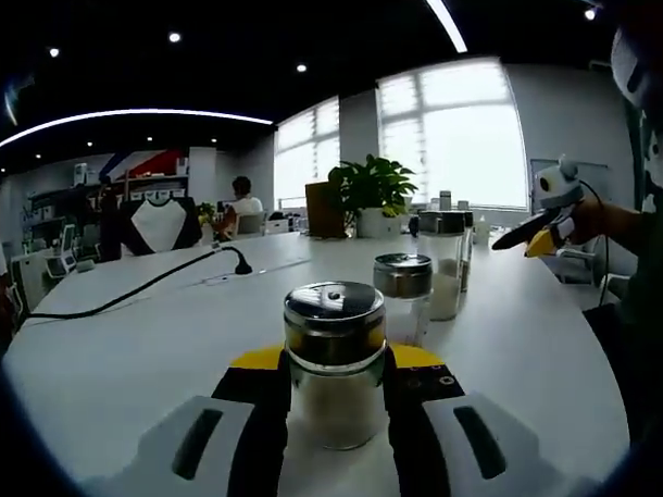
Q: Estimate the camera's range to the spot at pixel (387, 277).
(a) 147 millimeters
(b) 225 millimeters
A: a
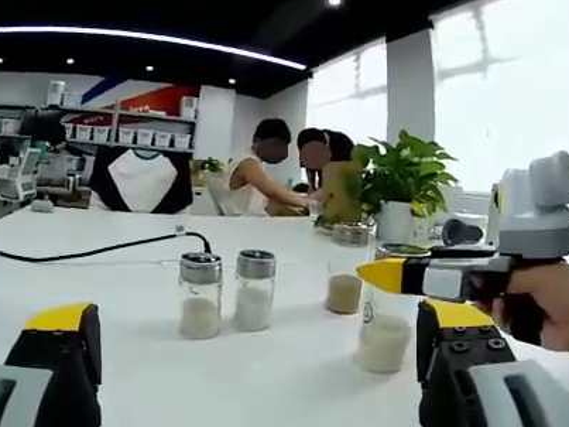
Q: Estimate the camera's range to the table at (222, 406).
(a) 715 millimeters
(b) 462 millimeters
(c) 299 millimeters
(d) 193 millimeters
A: d
